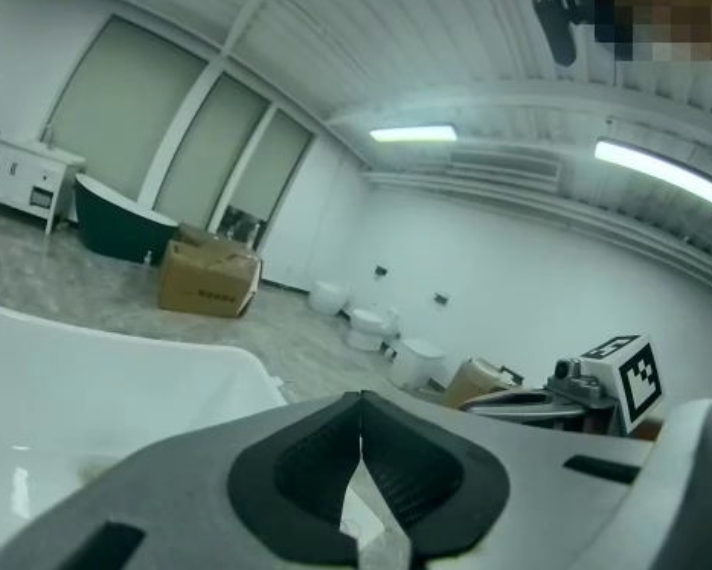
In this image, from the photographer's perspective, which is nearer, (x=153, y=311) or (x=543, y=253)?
(x=153, y=311)

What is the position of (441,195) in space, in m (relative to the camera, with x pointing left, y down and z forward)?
(-1.335, -1.389, 3.334)

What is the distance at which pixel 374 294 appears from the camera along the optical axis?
12.347ft

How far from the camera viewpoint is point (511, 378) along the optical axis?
84.65 inches

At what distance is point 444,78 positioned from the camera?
1638mm

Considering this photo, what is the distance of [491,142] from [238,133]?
327.9 cm

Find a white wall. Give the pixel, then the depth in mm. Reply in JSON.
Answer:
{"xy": [514, 246], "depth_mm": 2570}

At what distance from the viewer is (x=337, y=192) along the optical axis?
3.938 metres

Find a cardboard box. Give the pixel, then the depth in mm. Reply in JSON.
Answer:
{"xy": [206, 278], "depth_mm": 1756}

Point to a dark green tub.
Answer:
(124, 227)

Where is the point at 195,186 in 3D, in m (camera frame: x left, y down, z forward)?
(2.238, -1.375, 2.674)

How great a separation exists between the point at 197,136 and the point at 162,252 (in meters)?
1.683

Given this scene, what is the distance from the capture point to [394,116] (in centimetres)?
248.2

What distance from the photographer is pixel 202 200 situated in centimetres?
279.9

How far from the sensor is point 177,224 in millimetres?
2240

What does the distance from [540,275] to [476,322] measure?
972mm

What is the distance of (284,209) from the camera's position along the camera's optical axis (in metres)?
3.499

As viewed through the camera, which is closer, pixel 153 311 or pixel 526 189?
pixel 153 311

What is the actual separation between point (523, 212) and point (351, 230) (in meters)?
2.908

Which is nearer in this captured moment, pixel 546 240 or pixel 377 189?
pixel 546 240
